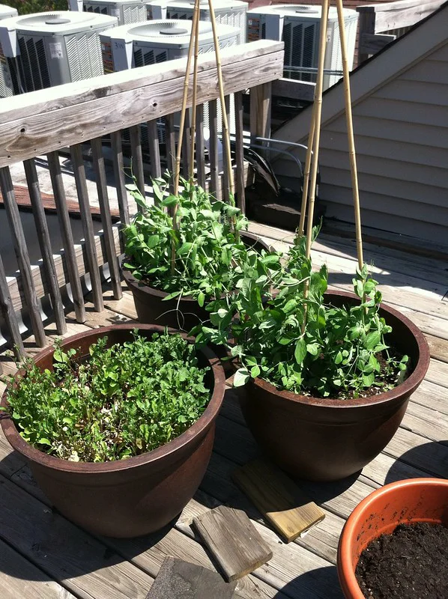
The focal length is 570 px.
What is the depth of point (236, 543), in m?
1.768
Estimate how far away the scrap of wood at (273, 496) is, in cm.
191.1
